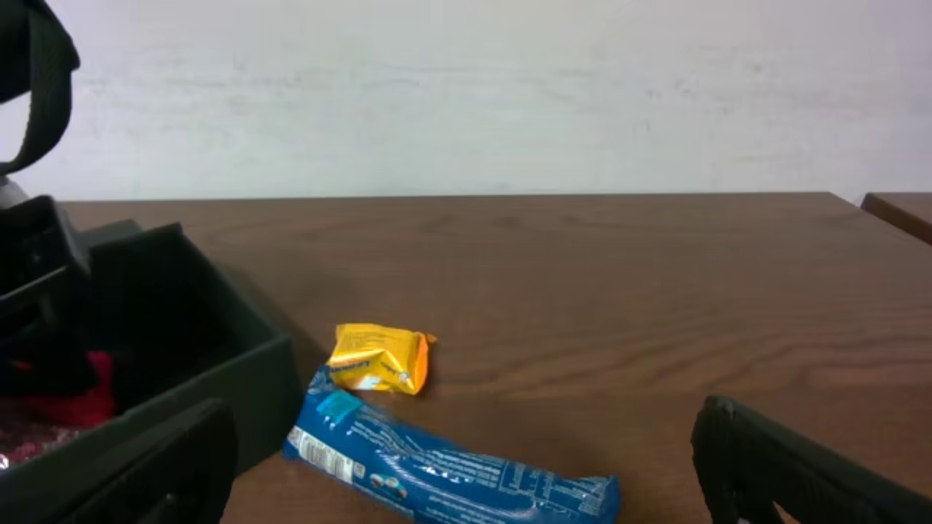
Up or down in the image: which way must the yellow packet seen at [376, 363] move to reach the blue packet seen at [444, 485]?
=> down
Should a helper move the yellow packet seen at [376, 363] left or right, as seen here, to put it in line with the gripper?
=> right
